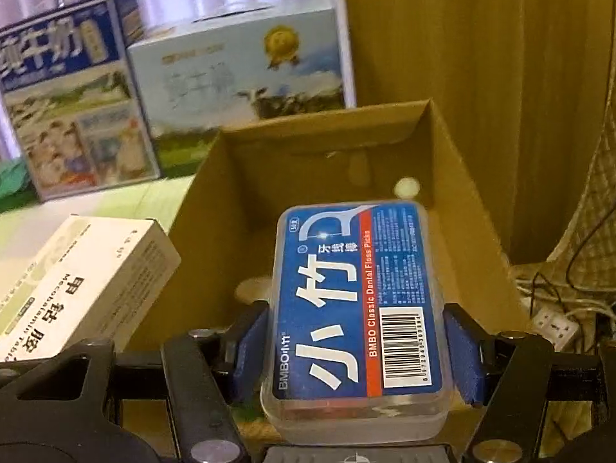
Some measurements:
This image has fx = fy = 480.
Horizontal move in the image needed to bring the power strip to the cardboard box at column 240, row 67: left.
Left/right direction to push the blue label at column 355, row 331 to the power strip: right.
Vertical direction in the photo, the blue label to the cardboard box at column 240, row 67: up.
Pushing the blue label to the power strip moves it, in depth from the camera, farther
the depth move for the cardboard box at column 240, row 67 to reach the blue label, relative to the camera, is closer
